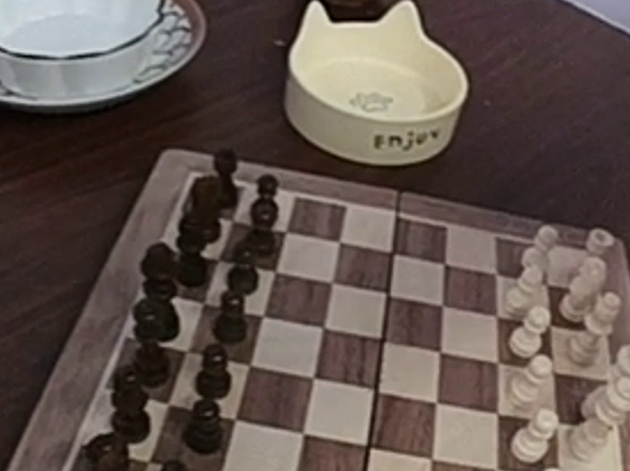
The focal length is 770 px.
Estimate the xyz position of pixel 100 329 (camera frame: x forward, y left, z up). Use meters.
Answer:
(0.356, 0.101, -0.046)

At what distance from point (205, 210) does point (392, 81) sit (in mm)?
236

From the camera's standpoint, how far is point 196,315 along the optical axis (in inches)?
14.58

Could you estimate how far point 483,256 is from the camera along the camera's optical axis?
0.43 m

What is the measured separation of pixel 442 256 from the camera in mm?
422

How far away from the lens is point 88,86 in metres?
0.48

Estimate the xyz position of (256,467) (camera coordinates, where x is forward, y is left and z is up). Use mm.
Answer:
(316, 24, -98)

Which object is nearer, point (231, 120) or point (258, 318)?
point (258, 318)

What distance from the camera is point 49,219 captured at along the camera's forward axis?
43.6 cm

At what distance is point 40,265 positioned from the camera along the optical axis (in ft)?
1.34

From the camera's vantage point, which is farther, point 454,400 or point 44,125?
point 44,125

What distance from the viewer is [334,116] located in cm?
49.6

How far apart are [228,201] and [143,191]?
0.07m

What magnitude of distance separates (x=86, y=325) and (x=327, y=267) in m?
0.13

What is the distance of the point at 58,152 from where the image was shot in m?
0.48

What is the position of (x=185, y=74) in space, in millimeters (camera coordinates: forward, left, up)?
(561, 97, 119)

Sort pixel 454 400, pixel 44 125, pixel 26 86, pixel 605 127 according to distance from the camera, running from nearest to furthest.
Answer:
pixel 454 400
pixel 26 86
pixel 44 125
pixel 605 127

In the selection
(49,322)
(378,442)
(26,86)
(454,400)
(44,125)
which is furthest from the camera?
(44,125)

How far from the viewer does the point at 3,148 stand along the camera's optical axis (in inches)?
18.70

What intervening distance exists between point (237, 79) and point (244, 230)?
191 mm

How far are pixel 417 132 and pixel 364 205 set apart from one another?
0.09 m

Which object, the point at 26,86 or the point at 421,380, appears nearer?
the point at 421,380

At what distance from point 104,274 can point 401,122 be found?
0.22 m
